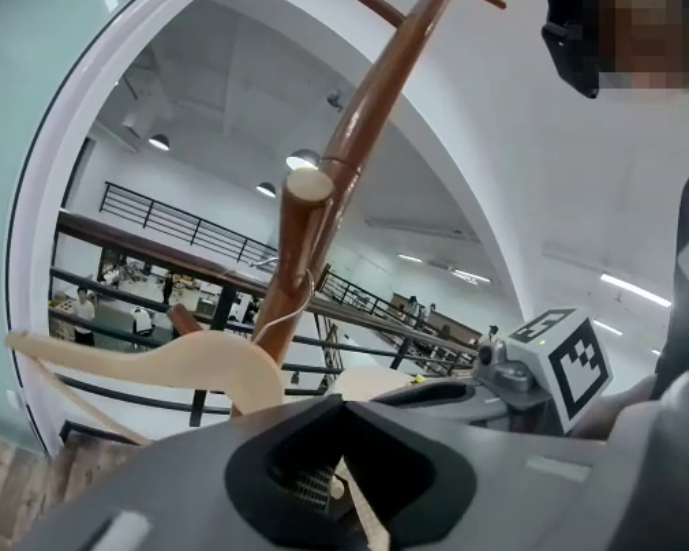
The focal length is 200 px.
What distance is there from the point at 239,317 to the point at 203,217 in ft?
11.52

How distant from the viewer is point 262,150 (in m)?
5.28

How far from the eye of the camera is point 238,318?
257.47 inches

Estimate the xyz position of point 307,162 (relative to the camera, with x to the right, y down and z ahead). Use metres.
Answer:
(-0.456, -1.430, 2.453)

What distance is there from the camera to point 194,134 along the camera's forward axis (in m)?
4.32

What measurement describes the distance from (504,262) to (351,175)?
120.89 inches

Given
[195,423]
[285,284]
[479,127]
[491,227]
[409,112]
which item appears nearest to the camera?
[285,284]

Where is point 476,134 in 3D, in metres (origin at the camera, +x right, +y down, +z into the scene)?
(1.100, -1.217, 1.414)

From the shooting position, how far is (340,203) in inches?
5.79

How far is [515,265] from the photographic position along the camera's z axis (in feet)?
8.66

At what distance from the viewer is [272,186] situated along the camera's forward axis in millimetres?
5620

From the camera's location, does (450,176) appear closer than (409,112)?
No

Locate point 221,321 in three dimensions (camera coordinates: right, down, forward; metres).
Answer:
(-0.550, 0.195, 0.823)

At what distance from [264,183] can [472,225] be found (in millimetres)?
5361

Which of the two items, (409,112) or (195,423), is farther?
(409,112)

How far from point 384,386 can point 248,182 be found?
22.017ft

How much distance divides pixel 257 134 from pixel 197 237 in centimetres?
368.9

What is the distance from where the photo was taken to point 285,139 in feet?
14.33

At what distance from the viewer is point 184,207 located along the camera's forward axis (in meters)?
5.36

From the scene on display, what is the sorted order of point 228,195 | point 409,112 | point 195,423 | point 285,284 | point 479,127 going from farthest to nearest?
point 228,195, point 479,127, point 409,112, point 195,423, point 285,284

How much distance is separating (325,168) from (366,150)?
34 mm

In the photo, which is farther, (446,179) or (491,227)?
(491,227)

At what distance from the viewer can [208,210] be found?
18.863ft
